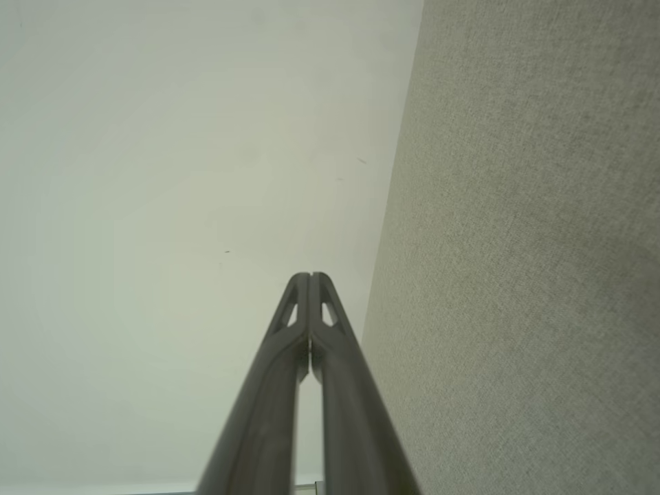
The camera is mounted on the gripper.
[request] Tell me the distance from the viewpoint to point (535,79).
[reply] Roughly 0.168m.
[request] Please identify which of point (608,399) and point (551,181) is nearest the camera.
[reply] The closer one is point (608,399).
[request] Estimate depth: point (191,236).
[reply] The depth is 0.553m.
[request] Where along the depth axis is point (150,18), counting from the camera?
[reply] Approximately 0.422m.
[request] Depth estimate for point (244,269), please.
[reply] Estimated at 0.596m.
